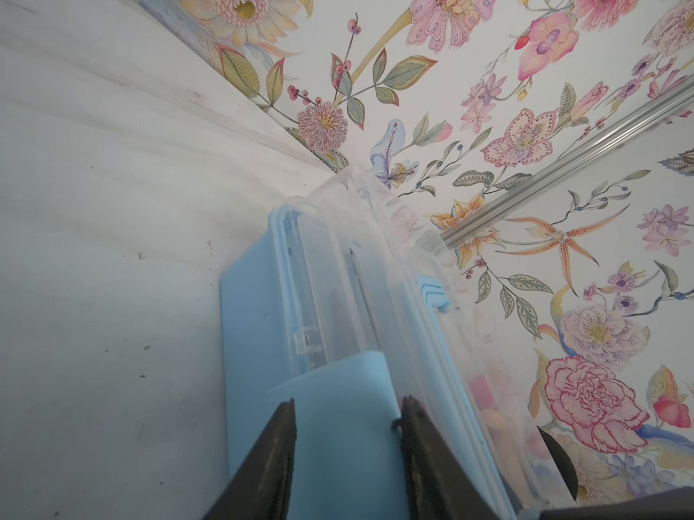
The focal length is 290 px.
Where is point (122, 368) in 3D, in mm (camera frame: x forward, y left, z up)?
(143, 108, -49)

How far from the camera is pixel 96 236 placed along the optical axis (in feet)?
0.528

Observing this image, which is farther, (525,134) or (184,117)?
(525,134)

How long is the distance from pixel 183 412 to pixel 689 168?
0.873 m

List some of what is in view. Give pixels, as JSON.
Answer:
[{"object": "blue latch", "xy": [333, 382]}]

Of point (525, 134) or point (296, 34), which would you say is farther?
point (525, 134)

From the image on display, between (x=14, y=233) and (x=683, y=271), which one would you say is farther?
(x=683, y=271)

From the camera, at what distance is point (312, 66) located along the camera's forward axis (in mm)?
415

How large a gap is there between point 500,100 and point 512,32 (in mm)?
104

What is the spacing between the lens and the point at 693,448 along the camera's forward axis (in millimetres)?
451

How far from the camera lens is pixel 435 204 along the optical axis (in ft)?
2.306

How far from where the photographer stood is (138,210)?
0.613 feet

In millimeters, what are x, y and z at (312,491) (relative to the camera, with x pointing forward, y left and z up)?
(95, 11, -69)

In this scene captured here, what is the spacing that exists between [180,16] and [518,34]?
478mm

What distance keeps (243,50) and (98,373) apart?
1.305ft

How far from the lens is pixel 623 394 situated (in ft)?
1.690

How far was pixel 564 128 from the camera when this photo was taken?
1.988ft

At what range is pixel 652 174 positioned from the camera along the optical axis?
0.580 metres
